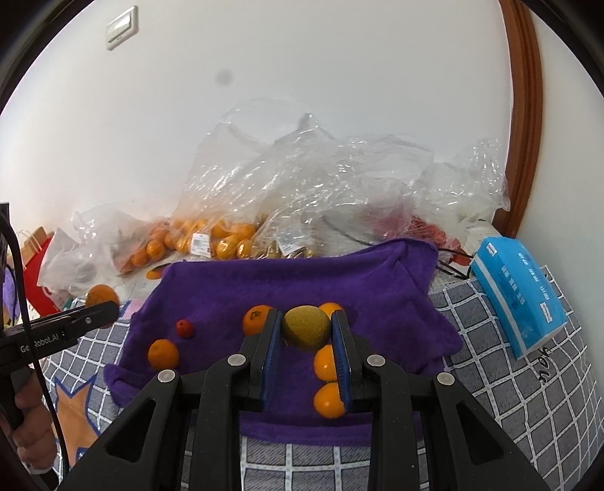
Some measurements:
Using depth, how far is pixel column 171, row 198 from pixel column 300, row 249?
(a) 0.31 metres (b) 0.52 metres
(a)
From the camera, how far is pixel column 300, row 249?
(a) 0.14 metres (b) 0.22 metres (c) 0.09 metres (d) 0.33 metres
(d)
How far does pixel column 124, row 255 lie from the point of view of this shot?
(a) 0.22 metres (b) 0.15 metres (c) 0.32 metres
(c)
What is the direct line distance between pixel column 316, row 199 and pixel column 272, row 212?
(a) 0.22 metres (b) 0.07 metres (c) 0.13 metres (d) 0.04 metres
(b)
What depth would a depth sensor at the camera report for pixel column 316, row 199?
(a) 0.60 metres (b) 0.30 metres (c) 0.15 metres (d) 1.20 metres
(b)
Could you estimate how far pixel column 386, row 99 is from the camera?
(a) 0.20 metres (b) 0.30 metres (c) 0.47 metres
(b)
